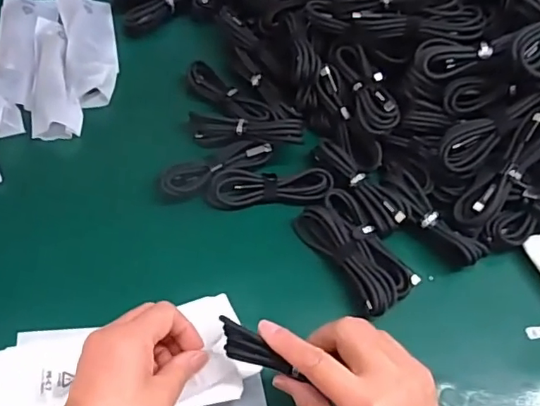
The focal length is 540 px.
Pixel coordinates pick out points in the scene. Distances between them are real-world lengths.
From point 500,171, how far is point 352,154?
12.9 centimetres

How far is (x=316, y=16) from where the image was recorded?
56.7 cm

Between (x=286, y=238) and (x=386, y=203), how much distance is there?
0.305 ft

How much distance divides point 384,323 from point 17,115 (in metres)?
0.392

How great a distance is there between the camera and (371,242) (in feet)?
1.572

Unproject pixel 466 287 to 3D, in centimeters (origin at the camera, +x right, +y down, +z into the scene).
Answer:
(17.1, 7.7, 49.2)

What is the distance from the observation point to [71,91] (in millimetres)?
531

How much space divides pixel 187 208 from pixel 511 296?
0.302 m

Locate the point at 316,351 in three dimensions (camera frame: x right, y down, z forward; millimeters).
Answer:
(28, 92, 330)

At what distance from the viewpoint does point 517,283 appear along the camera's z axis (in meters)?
0.500

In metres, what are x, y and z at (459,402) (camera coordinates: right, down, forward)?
(0.146, 0.156, 0.423)

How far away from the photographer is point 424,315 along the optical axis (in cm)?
46.1

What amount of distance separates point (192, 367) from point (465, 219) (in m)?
0.277

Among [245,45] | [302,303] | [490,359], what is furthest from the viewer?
[245,45]

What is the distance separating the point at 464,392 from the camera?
1.404ft

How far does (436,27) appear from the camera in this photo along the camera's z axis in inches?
20.51

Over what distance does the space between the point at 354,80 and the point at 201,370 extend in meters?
0.310

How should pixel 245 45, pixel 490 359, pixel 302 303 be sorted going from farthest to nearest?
1. pixel 245 45
2. pixel 302 303
3. pixel 490 359

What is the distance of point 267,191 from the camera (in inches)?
19.66

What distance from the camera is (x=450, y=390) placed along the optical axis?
0.425m

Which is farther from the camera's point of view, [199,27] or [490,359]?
[199,27]

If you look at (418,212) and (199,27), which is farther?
(199,27)
